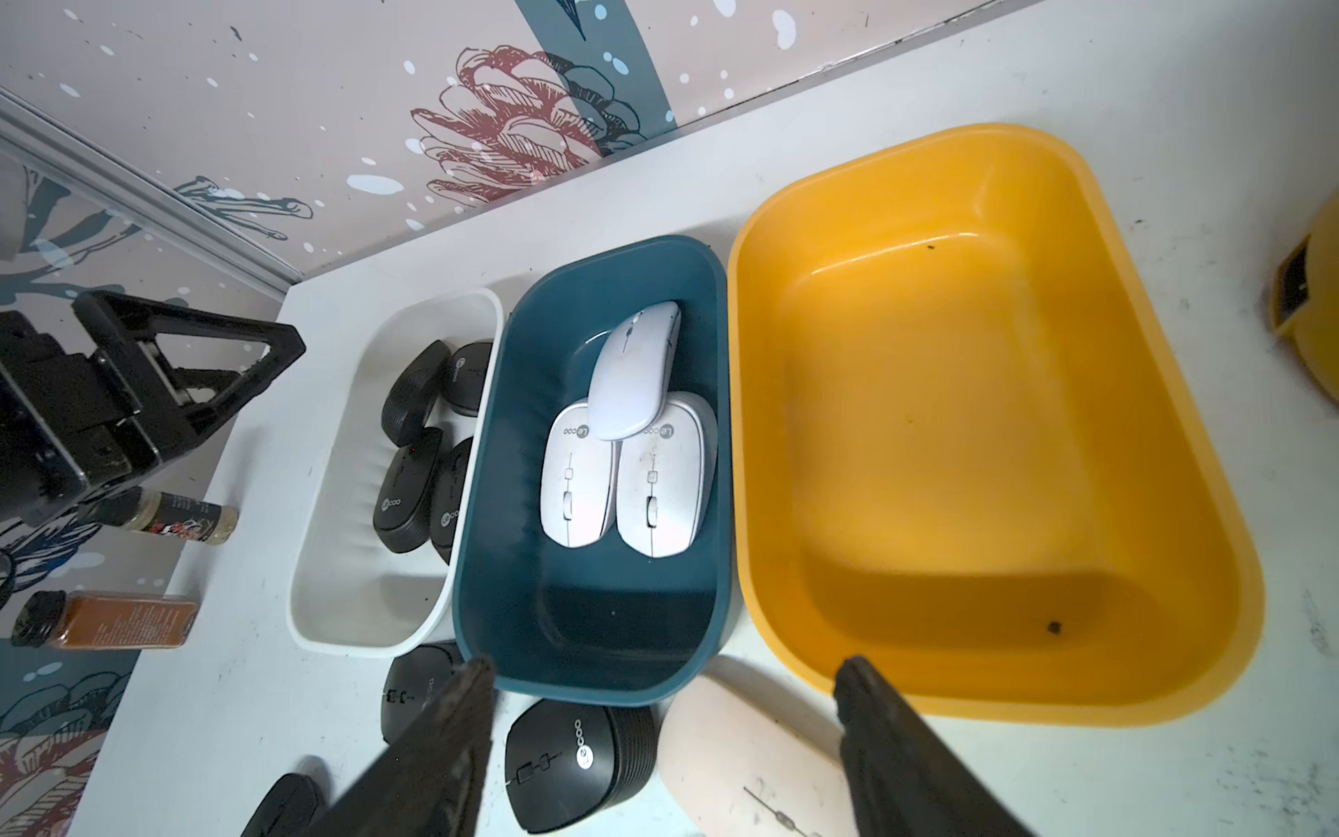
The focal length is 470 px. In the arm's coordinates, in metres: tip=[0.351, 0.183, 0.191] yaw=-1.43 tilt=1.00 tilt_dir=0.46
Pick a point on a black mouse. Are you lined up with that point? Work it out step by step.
Black mouse: at (579, 762)
Spot straight below the gripper: (791, 675)
Gap right in the picture ≈ -0.121 m
Gap up in the picture ≈ -0.039 m
Picture right, in the arm's axes = (cos(yaw), sin(yaw)) = (cos(-1.43), sin(-1.43)) = (0.140, -0.990)
Picture up, in the arm's axes = (-sin(yaw), cos(yaw)) = (0.990, 0.140)
Move = gap right × picture right + gap up × picture up = -0.121 × (0.140, -0.990) + (-0.039) × (0.990, 0.140) = (-0.056, 0.114) m
New position = tip + move = (0.351, 0.183) + (-0.056, 0.114) = (0.295, 0.297) m
Length of the move = √((-0.056)² + 0.114²) = 0.127 m
Lined up (within 0.02 m)? 0.127 ≥ 0.02, so no
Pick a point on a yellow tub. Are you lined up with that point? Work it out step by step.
Yellow tub: at (992, 530)
Spot straight below the gripper: (791, 675)
Gap right in the picture ≈ 0.089 m
Gap up in the picture ≈ 0.059 m
Picture right, in the arm's axes = (cos(yaw), sin(yaw)) = (cos(-1.43), sin(-1.43)) = (0.140, -0.990)
Picture up, in the arm's axes = (-sin(yaw), cos(yaw)) = (0.990, 0.140)
Move = gap right × picture right + gap up × picture up = 0.089 × (0.140, -0.990) + 0.059 × (0.990, 0.140) = (0.071, -0.080) m
New position = tip + move = (0.351, 0.183) + (0.071, -0.080) = (0.422, 0.103) m
Length of the move = √(0.071² + (-0.080)²) = 0.107 m
Lined up (within 0.02 m)? 0.107 ≥ 0.02, so no
